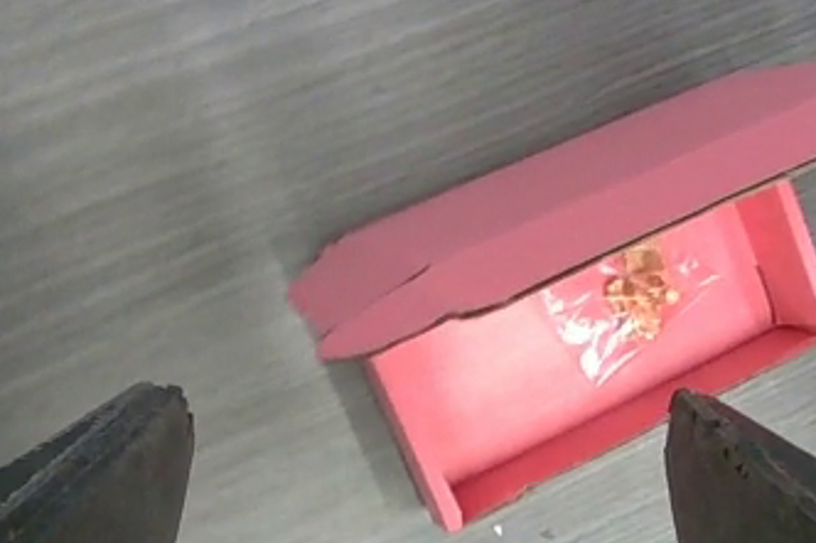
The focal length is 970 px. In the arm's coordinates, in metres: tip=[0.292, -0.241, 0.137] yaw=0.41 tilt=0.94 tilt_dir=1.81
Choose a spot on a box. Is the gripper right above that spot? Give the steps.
Box: pixel (426, 296)
Spot straight below the gripper: (326, 372)
Gap right in the picture ≈ 0.004 m
Gap up in the picture ≈ 0.018 m
Picture right, in the arm's axes = (cos(yaw), sin(yaw)) = (cos(0.41), sin(0.41)) = (0.917, 0.399)
Picture up, in the arm's axes = (-sin(yaw), cos(yaw)) = (-0.399, 0.917)
Move = gap right · picture right + gap up · picture up = 0.004 · (0.917, 0.399) + 0.018 · (-0.399, 0.917) = (-0.004, 0.018) m
Goal = tip + move = (0.292, -0.241) + (-0.004, 0.018) = (0.288, -0.223) m
Length of the move = √((-0.004)² + 0.018²) = 0.018 m
Lined up (within 0.02 m)? 0.018 < 0.02, so yes
